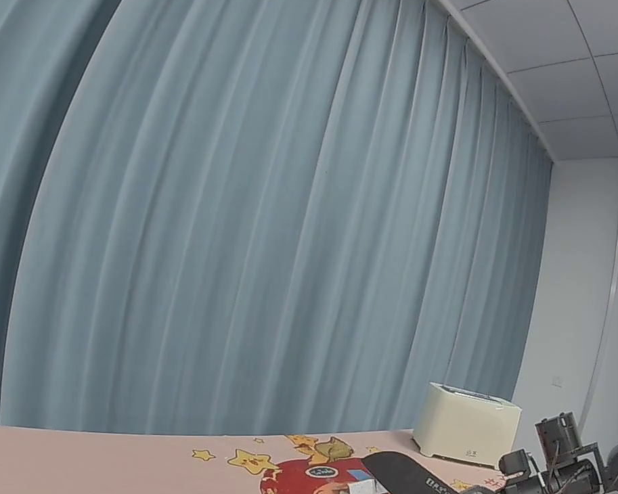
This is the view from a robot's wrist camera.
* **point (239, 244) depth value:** 1.1m.
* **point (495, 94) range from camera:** 2.1m.
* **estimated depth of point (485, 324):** 2.0m.
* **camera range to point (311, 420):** 1.3m.
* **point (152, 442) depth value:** 0.5m.
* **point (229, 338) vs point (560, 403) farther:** Point (560, 403).
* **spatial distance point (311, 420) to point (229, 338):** 0.5m.
